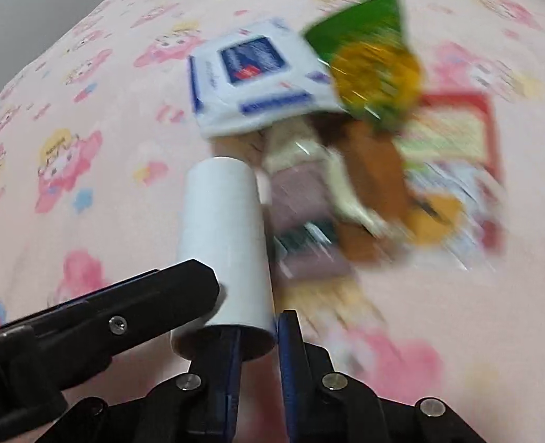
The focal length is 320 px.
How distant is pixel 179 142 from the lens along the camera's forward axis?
9.01 inches

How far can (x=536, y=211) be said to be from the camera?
139mm

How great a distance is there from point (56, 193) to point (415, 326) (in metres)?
0.278

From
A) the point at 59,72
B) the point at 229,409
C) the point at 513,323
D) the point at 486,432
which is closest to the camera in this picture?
the point at 229,409

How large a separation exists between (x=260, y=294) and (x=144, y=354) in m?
0.084

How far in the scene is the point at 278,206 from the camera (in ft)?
0.602

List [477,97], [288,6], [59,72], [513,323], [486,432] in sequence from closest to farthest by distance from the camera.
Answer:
1. [486,432]
2. [513,323]
3. [477,97]
4. [288,6]
5. [59,72]

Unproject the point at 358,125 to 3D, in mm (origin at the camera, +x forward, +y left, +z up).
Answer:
(207, -59, 65)

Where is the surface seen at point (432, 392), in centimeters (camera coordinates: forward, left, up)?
(11.3, -7.0, -7.3)

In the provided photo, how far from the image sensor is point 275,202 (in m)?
0.186

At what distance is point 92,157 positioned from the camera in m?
0.241

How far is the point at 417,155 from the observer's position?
0.183 meters

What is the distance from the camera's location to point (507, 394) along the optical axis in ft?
0.330

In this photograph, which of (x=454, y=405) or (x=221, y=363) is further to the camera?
(x=454, y=405)

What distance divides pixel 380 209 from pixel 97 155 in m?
0.225

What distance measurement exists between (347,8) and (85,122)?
0.266 meters

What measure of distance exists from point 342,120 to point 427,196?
85 mm

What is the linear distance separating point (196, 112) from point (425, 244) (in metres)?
0.165

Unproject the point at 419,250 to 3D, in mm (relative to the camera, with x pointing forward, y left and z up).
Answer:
(149, -73, -14)

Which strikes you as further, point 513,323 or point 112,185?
point 112,185

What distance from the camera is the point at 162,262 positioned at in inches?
7.03

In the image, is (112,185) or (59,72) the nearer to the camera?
(112,185)

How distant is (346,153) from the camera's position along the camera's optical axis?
0.198 meters
